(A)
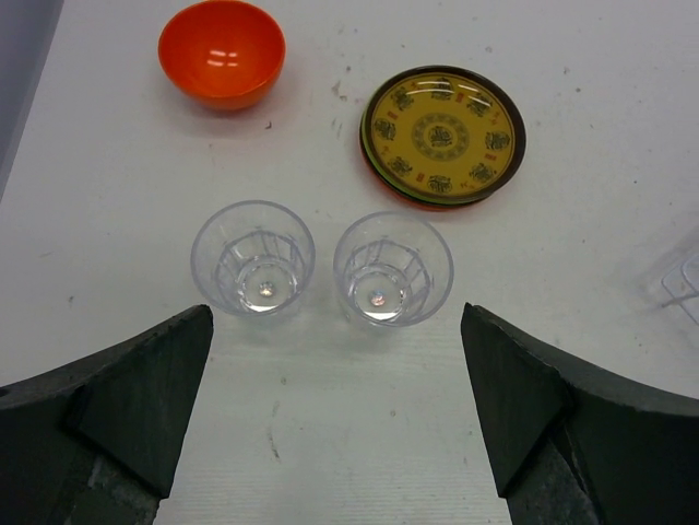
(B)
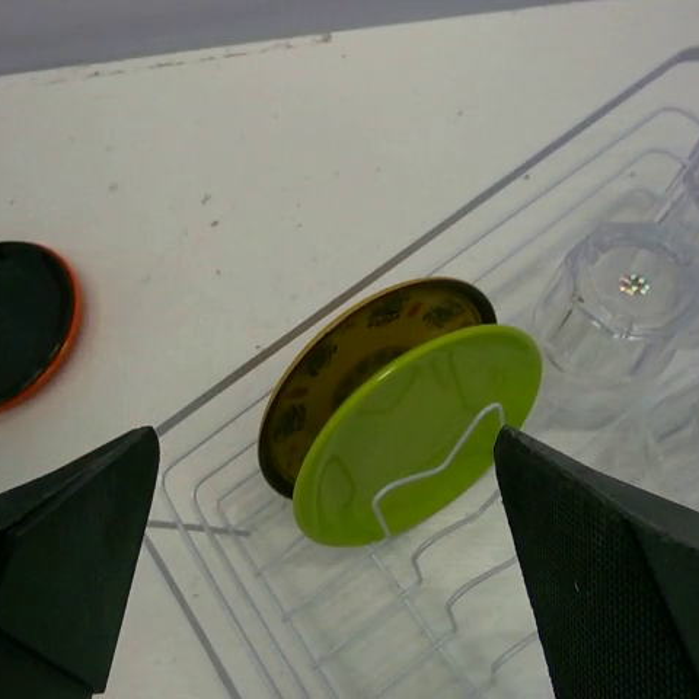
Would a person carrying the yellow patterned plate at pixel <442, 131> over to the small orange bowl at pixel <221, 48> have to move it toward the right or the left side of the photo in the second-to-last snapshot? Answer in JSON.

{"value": "left"}

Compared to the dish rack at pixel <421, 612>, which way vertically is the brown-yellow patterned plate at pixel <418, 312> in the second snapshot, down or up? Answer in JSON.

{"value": "up"}

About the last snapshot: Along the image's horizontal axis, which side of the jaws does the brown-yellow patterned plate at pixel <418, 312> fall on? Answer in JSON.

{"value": "right"}

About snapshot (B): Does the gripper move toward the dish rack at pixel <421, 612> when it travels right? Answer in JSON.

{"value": true}

